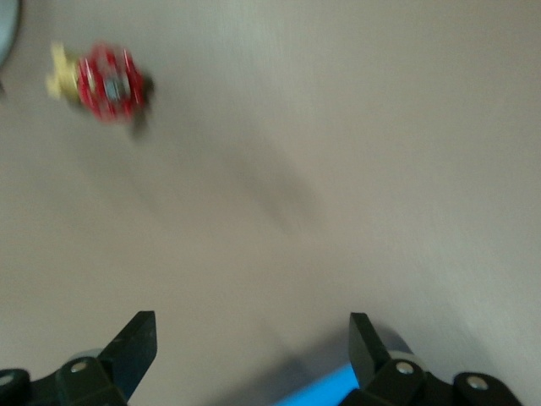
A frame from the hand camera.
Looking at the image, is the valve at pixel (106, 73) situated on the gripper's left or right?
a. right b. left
b.
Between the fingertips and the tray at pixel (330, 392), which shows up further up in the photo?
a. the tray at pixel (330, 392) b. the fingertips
b.
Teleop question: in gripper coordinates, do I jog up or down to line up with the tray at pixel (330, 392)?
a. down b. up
a.
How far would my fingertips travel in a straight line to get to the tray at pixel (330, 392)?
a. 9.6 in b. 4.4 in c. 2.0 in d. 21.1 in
b.
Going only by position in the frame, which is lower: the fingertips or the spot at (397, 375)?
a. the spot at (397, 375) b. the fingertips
a.
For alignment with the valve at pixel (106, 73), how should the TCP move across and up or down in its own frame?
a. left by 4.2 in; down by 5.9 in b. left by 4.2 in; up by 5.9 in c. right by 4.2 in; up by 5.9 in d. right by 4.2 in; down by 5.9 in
b.
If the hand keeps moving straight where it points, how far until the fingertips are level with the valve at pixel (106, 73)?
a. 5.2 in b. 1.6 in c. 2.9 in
c.
